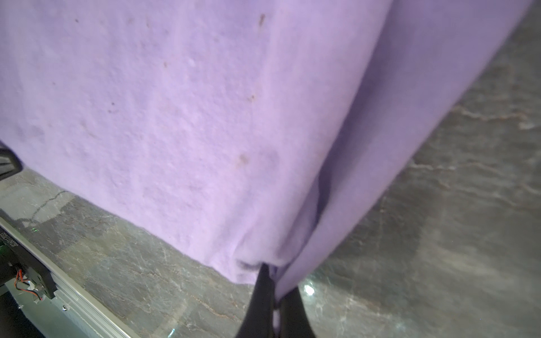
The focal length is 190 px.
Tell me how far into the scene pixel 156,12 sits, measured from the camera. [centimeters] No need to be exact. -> It's roughly 6 cm from the lens.
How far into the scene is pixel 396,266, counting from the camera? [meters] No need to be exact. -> I'd say 0.08 m.
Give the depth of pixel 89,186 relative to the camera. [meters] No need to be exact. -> Depth: 0.12 m.
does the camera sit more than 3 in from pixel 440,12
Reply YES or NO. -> NO
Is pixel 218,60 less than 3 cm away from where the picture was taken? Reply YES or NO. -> NO
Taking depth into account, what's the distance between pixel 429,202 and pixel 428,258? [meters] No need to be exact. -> ~0.02 m
